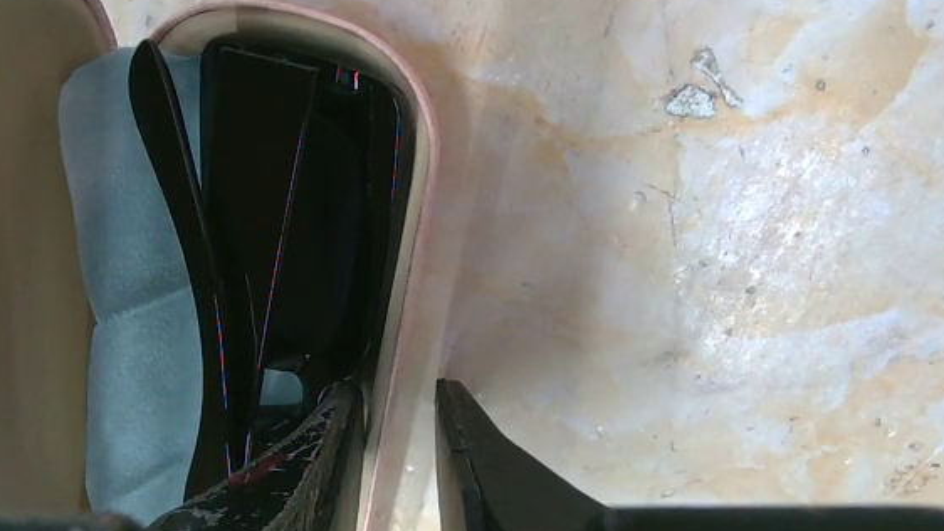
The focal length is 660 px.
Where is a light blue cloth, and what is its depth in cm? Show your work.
Pixel: (143, 402)
Edge pixels: (86, 289), (189, 282)
Apparent size = sqrt((189 - 86)^2 + (289 - 282)^2) = 103 px
Real size: about 2.0 cm
Depth = focal length * real size / apparent size = 660 * 2.0 / 103 = 12.8 cm
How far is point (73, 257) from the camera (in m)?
0.123
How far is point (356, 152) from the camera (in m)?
0.128
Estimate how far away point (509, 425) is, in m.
0.150
